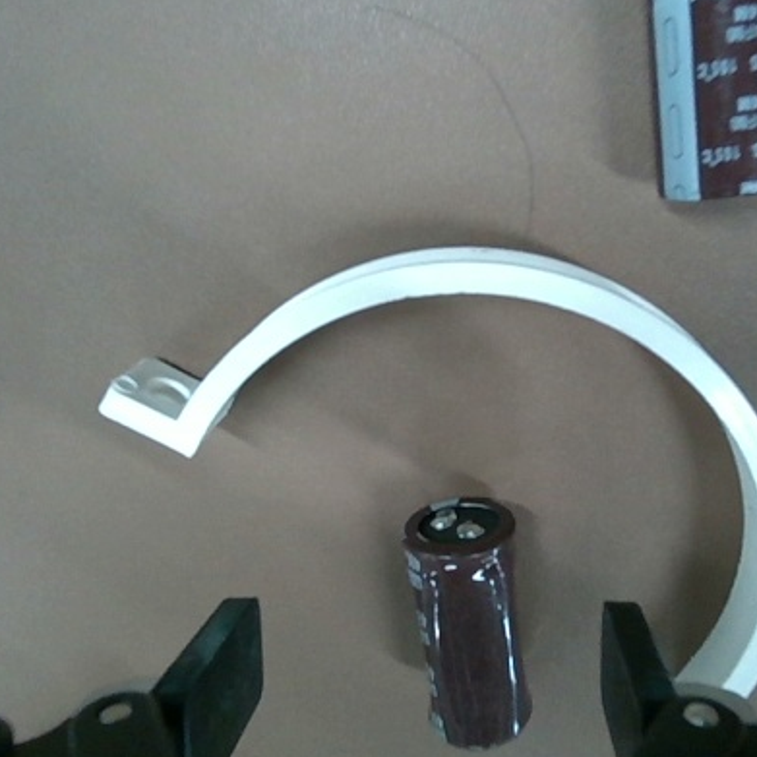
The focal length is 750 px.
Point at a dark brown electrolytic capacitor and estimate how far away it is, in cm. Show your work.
Pixel: (471, 620)
Edges: (455, 500), (478, 747)
Size in the image = √((478 - 455)² + (747 - 500)²) = 248 px
True size ≈ 6.6 cm
Depth = focal length × true size / size in the image = 750 × 6.6 / 248 = 20.0 cm
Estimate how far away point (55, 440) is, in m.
0.211
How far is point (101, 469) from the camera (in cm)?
21.3
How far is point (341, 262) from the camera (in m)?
0.190
